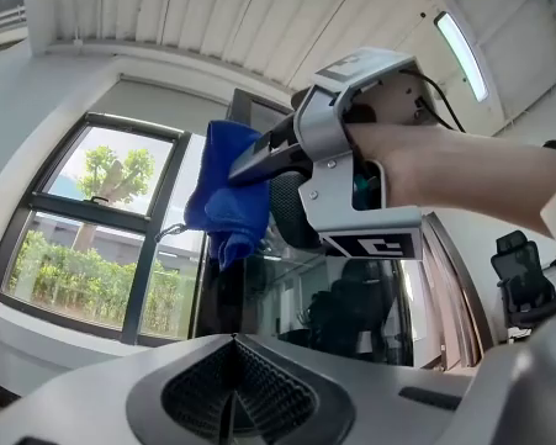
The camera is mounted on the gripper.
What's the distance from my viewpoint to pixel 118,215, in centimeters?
86.5 cm.
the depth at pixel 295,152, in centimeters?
14.9 cm.
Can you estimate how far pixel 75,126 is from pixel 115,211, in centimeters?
92.4 cm.
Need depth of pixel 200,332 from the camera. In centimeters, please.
14.1 cm.
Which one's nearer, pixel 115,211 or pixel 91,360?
Pixel 91,360.
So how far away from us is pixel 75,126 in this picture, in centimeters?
85.6 cm.
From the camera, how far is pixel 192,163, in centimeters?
129.7 cm.
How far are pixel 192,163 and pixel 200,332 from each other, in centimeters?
140.3 cm.
